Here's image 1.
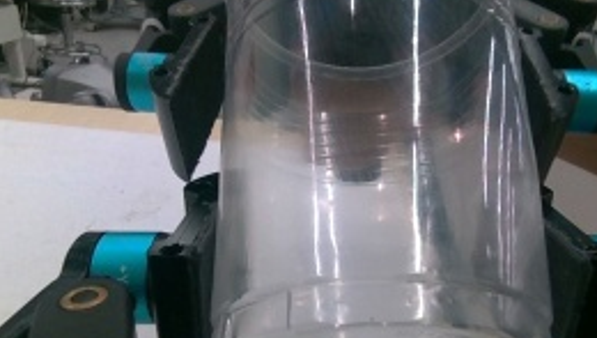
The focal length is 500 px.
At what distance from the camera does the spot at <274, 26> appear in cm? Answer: 8.7 centimetres
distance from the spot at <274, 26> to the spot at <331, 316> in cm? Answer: 4.9 centimetres
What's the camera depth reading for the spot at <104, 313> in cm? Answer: 6.8 centimetres
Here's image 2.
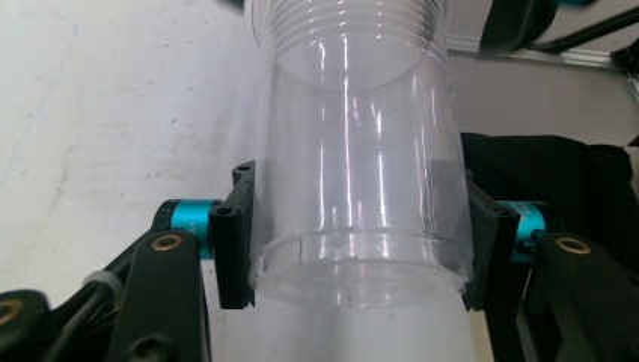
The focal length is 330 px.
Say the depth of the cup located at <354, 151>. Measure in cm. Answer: 7.7 centimetres
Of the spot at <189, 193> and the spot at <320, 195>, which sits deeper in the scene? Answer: The spot at <189, 193>
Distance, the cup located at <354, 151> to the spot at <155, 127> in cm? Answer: 21.1 centimetres
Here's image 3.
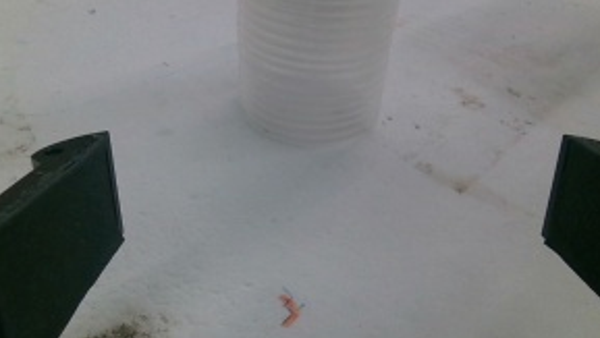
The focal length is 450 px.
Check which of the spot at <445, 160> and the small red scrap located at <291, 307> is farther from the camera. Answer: The spot at <445, 160>
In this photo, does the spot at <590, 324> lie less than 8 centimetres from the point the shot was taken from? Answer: No
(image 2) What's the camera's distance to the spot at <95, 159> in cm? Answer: 22.7 centimetres
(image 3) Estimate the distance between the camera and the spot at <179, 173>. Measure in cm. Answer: 18.9 centimetres
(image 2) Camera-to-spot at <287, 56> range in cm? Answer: 9.1 centimetres
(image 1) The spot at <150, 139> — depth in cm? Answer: 51.4 centimetres
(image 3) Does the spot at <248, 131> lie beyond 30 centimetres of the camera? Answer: No
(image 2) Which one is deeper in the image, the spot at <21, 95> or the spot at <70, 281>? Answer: The spot at <21, 95>
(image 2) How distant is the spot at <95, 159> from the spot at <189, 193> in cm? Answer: 7.4 centimetres
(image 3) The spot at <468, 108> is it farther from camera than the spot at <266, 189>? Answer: Yes
